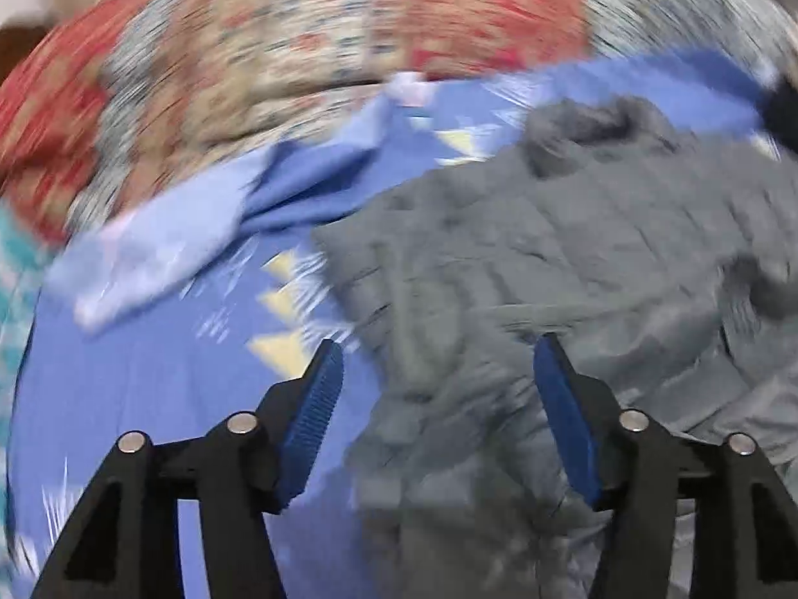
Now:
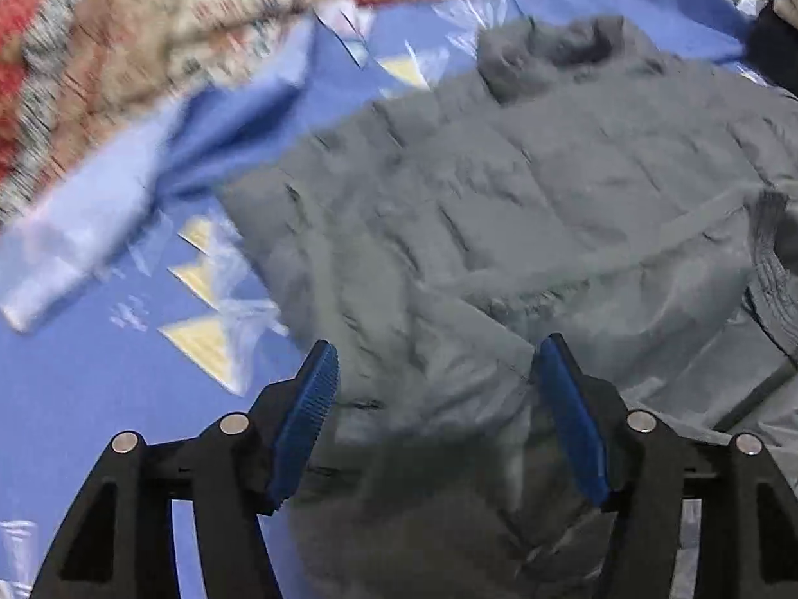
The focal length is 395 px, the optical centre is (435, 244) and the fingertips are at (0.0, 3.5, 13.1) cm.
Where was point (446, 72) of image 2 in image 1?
[494, 145]
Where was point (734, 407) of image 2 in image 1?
[702, 419]
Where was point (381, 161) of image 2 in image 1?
[440, 222]
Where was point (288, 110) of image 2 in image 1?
[360, 169]
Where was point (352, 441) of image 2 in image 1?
[397, 439]
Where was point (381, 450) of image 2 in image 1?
[423, 447]
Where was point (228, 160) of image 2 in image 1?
[307, 206]
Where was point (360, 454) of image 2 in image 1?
[405, 450]
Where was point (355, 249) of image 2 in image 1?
[424, 289]
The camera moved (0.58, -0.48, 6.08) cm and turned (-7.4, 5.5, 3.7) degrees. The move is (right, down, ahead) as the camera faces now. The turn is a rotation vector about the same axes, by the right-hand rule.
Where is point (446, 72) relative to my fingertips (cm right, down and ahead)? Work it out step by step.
In image 1: (494, 145)
Lens distortion: too large to triangulate
Estimated depth: about 32.2 cm
Right of the camera: about 1.0 cm
Down from the camera: about -15.0 cm
From the fingertips = (right, down, depth) - fingertips = (1.0, -15.0, 32.2) - (0.0, 3.5, 13.1) = (1.0, -18.5, 19.1) cm
Would the fingertips close on that exact spot? no
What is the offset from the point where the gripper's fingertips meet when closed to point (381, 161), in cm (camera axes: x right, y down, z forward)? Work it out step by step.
In image 1: (440, 222)
Lens distortion: too large to triangulate
Estimated depth: about 22.8 cm
Right of the camera = (x - centre x) * depth / focal length = (381 - 435) * 22.8 / 395 = -3.1 cm
Down from the camera = (y - centre y) * depth / focal length = (161 - 244) * 22.8 / 395 = -4.8 cm
From the fingertips = (right, down, depth) - fingertips = (-3.1, -4.8, 22.8) - (0.0, 3.5, 13.1) = (-3.1, -8.3, 9.7) cm
Would the fingertips close on that exact spot? no
